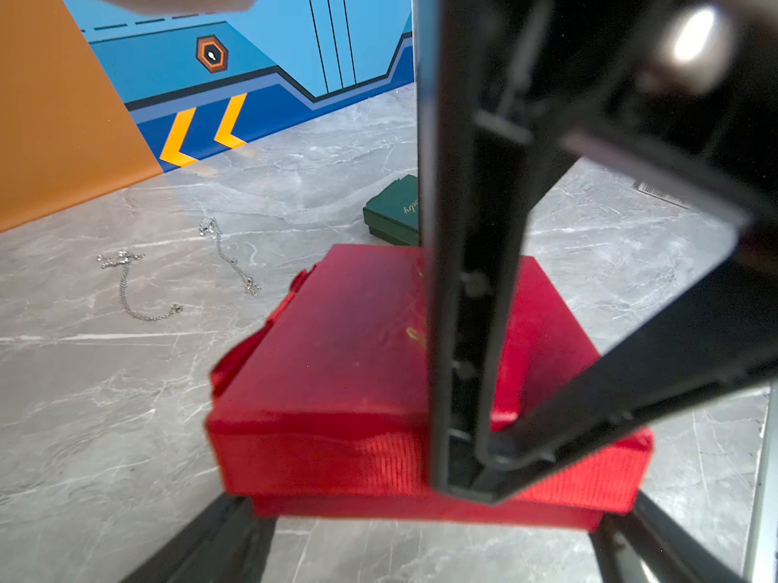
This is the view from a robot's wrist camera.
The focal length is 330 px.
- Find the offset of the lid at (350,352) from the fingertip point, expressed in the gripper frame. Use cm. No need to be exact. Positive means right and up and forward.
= -2, +4, +0
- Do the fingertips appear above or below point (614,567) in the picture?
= above
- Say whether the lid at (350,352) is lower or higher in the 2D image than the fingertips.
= higher
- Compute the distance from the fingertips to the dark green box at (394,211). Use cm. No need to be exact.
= 29
